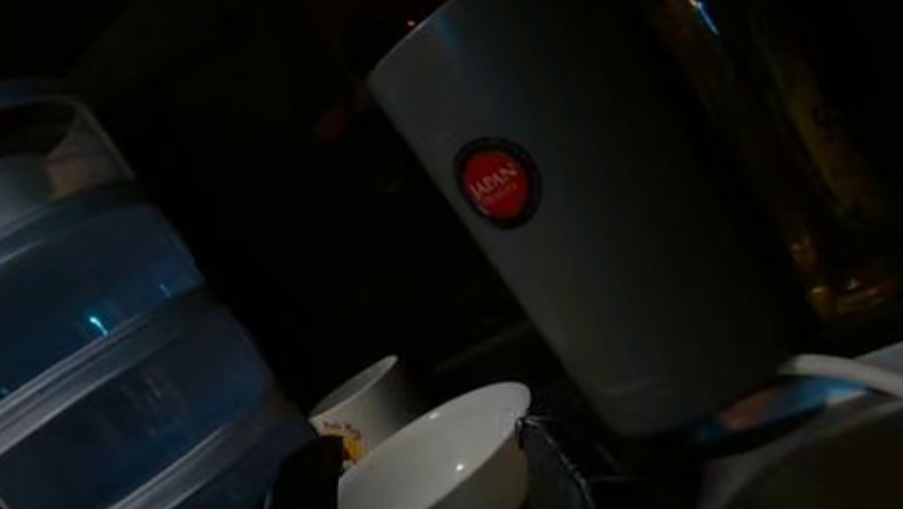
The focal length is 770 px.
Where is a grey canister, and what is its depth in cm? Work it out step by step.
Position in the image: (528, 98)
Edges: (498, 266), (692, 130)
Size in the image = sqrt((692 - 498)**2 + (266 - 130)**2) = 237 px
Real size ~ 11.9 cm
Depth = focal length * real size / size in the image = 770 * 11.9 / 237 = 38.7 cm
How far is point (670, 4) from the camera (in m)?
0.381
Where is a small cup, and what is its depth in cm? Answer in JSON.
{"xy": [375, 402], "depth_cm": 58.5}
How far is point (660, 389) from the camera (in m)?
0.402
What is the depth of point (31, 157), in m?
0.570
